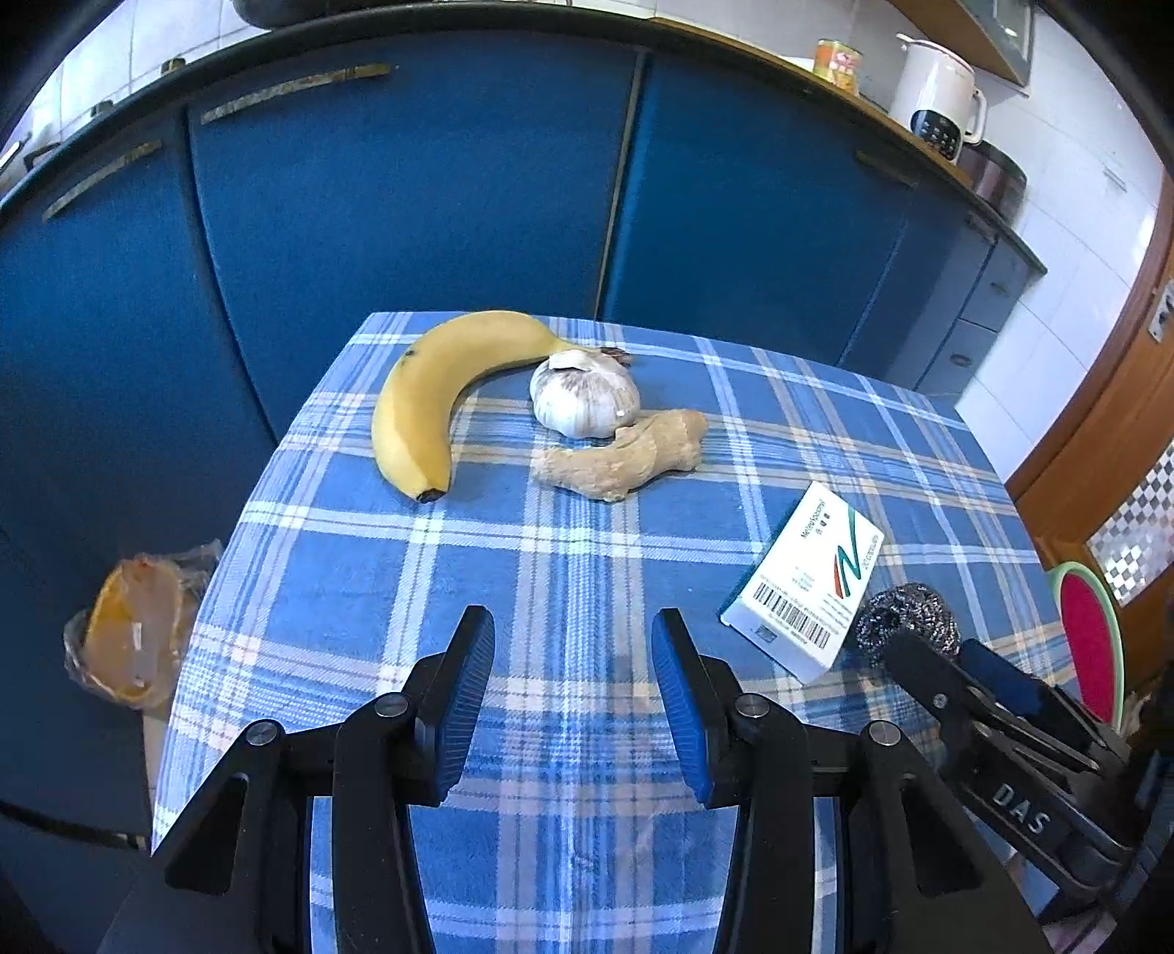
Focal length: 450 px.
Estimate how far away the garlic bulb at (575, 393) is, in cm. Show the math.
Physical size ≈ 5.4 cm
Opposite edges: (530, 395), (638, 391)
Size in pixels = sqrt((638 - 530)^2 + (395 - 391)^2) = 108 px
Depth = focal length * physical size / size in pixels = 450 * 5.4 / 108 = 22.5 cm
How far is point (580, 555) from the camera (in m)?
0.189
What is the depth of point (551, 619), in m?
0.170
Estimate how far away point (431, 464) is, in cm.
18.6
